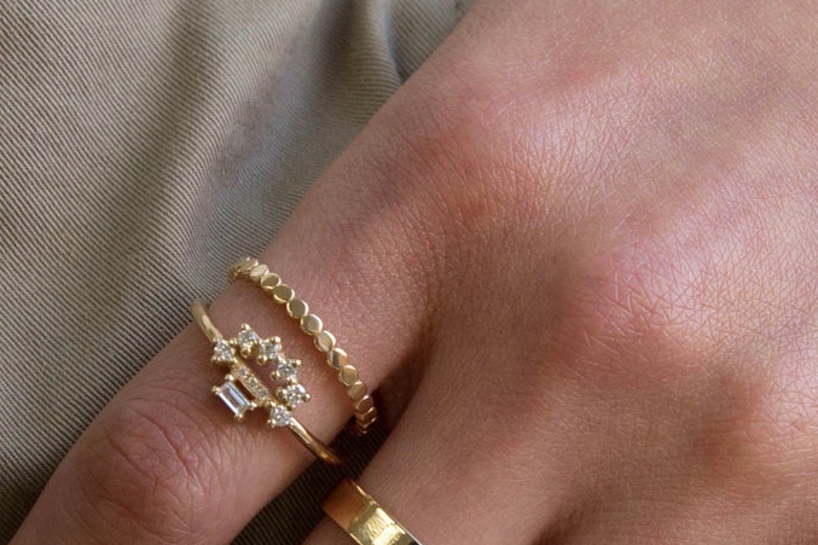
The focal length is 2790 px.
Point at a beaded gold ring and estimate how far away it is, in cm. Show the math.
Pixel: (317, 337)
Edge pixels: (247, 257), (377, 423)
Size in pixels = sqrt((377 - 247)^2 + (423 - 257)^2) = 211 px
Actual size ≈ 1.9 cm
Distance from the camera = focal length * actual size / size in pixels = 2790 * 1.9 / 211 = 25.1 cm
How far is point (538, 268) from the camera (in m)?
0.25
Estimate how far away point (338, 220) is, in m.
0.25
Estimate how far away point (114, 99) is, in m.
0.27
